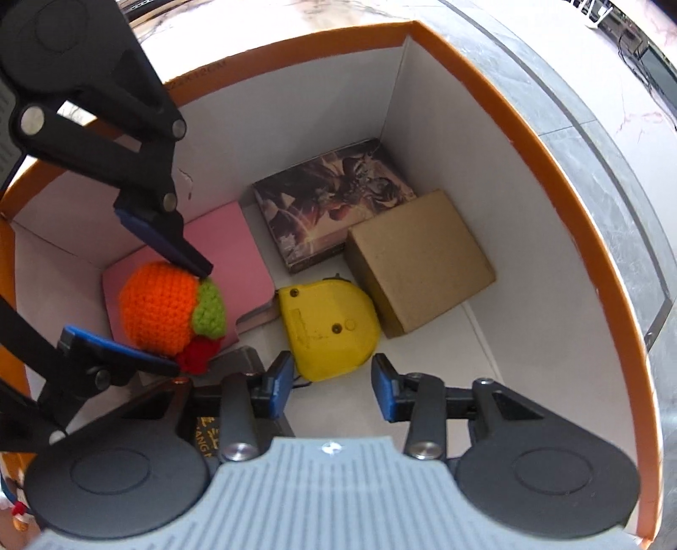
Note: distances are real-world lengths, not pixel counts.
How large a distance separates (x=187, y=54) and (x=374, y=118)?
0.818ft

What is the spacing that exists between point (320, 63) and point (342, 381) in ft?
0.530

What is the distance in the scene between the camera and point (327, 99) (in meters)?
0.128

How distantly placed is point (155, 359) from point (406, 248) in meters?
0.124

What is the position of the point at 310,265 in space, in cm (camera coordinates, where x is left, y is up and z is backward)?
(1.4, 1.2, -18.1)

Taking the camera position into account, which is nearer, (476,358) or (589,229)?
(589,229)

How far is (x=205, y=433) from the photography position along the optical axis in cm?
12.7

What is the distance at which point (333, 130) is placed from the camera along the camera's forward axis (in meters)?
0.153

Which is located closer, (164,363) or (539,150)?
(539,150)

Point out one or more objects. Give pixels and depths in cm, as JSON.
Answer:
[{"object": "yellow tape measure", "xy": [328, 330], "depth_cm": 15.4}, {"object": "fruit", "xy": [163, 309], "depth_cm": 11.6}]

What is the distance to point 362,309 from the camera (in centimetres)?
15.8

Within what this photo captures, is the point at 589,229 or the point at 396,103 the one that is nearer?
the point at 589,229

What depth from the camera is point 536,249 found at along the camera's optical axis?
4.12 inches

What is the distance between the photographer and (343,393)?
0.175 meters

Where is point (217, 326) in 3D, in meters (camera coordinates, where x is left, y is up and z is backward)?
(0.052, -0.018, -0.133)

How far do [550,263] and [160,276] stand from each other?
0.156 m

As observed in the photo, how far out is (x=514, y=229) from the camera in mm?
112

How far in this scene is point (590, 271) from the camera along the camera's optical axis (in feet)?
0.267
